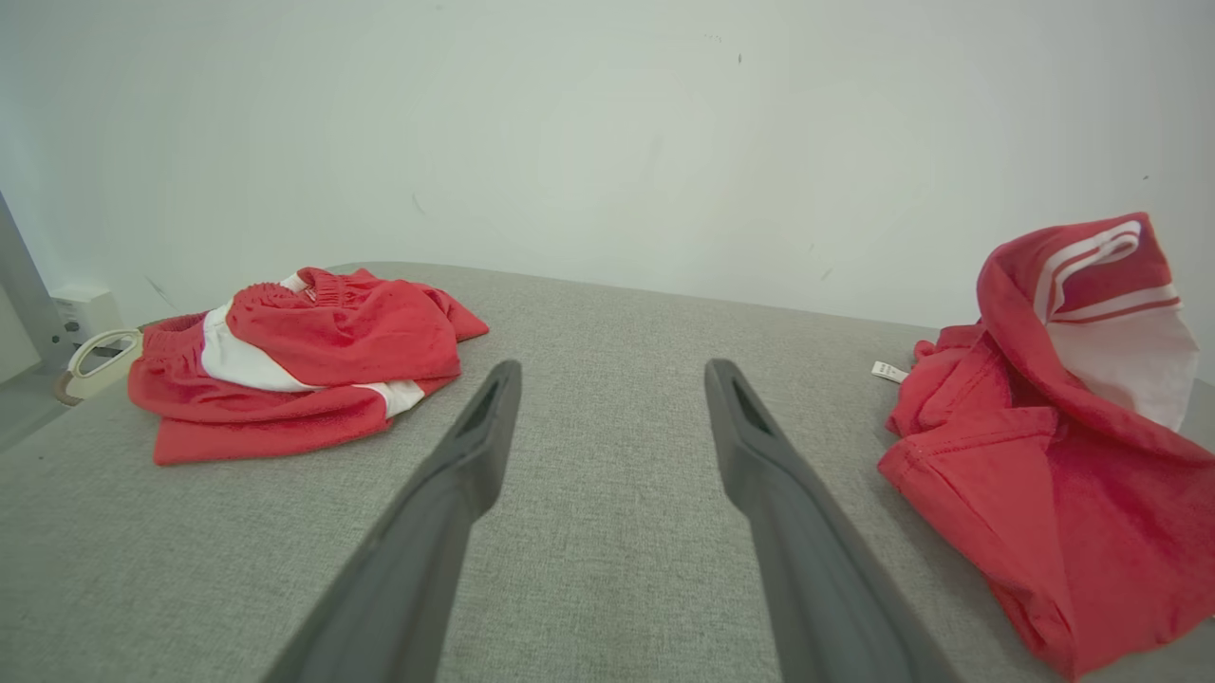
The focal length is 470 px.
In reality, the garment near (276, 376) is 9 cm wide.
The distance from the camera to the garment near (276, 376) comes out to 23 cm.
